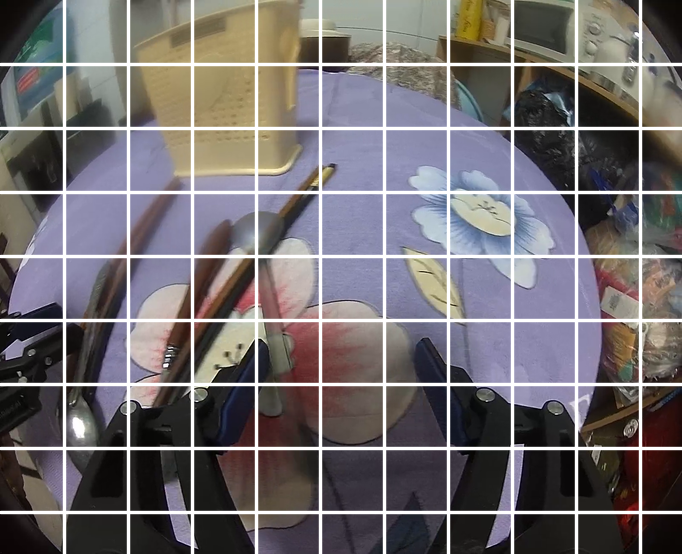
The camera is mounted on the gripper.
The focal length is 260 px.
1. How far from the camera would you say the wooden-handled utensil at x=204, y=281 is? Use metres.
0.139
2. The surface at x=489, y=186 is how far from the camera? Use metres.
0.222
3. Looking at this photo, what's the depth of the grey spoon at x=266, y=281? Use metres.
0.148
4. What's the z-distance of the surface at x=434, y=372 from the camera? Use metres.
0.088
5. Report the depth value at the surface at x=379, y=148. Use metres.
0.250
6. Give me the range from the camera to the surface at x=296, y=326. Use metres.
0.132
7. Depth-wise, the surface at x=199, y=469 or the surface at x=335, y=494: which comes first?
surface at x=199, y=469
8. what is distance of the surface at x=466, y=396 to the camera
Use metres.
0.070
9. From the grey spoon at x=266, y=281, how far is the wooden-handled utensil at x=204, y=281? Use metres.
0.038
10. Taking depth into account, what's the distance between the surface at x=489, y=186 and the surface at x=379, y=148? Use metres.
0.119
